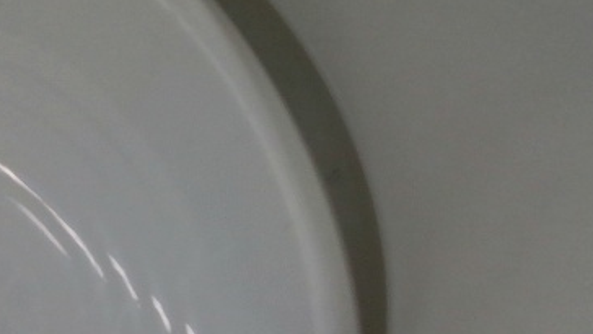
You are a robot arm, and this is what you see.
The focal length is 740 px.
- Depth of the spot at (538, 88) from the viewer, in m? Just the number.
= 0.160
- Please give distance of the spot at (206, 230) from the spot at (196, 245). Measure in m. Just the number.
= 0.004
- What's the distance from my viewpoint to the spot at (434, 18), in m? Just the number.
= 0.162
- Give an estimate of the distance between the spot at (434, 194) and the spot at (538, 88). Measure in m. Just the number.
= 0.033
- Depth to the spot at (434, 194), please. Measure in m. Just the number.
= 0.170
- The spot at (566, 220) from the spot at (434, 18), distance, in m? Just the number.
= 0.053
- What's the distance to the spot at (566, 220) from the camera position, in m? Just the number.
= 0.164
